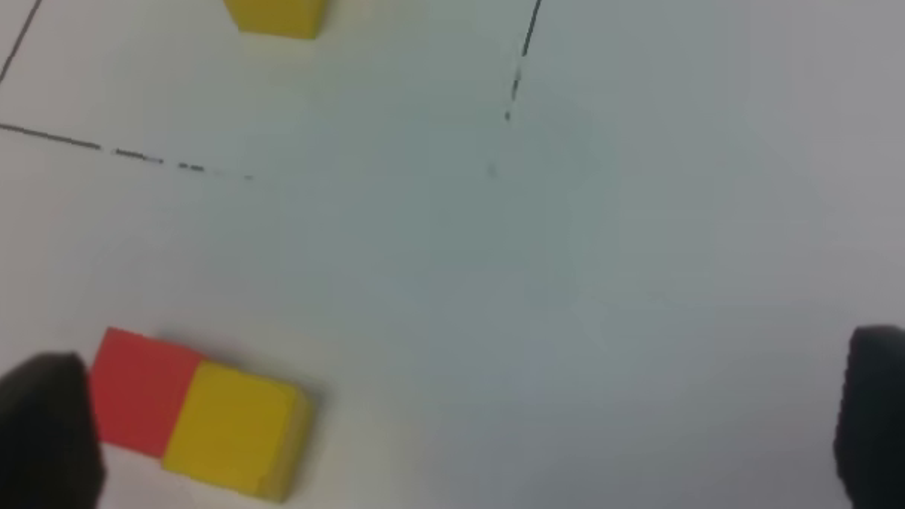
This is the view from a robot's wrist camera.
Quick one: is the yellow block at <241, 430> leftward of the tool tip?
Yes
How far left or right of the fingertips is the red block at <139, 378> in inches?
Left 4.4 inches
Ignoring left-right and up-down, how far ahead of the fingers along the gripper's pointing direction is the yellow block at <241, 430> in inches?
7.5 inches
Moving forward 10 inches along where it's aimed, does the hand stay short of the red block at <139, 378>?
No
In this wrist-cam shot, should you move up or down to point straight at the yellow block at <241, 430>?
Down
